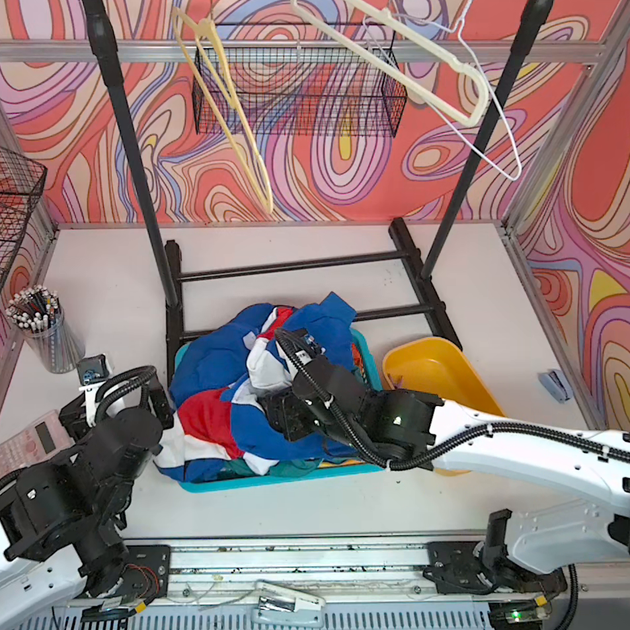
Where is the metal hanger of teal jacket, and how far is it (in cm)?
(404, 81), 64.6 cm
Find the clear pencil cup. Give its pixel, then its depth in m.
(37, 313), 0.835 m
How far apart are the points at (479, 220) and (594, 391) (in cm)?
48.2
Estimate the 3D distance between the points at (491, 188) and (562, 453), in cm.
86.5
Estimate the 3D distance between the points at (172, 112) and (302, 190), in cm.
36.1
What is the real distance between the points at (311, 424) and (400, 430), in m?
0.140
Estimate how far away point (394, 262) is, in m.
1.140
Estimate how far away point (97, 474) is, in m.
0.514
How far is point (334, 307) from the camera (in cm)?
83.8
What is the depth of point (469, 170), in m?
0.851
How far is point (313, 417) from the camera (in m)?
0.593
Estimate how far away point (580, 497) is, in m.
0.459
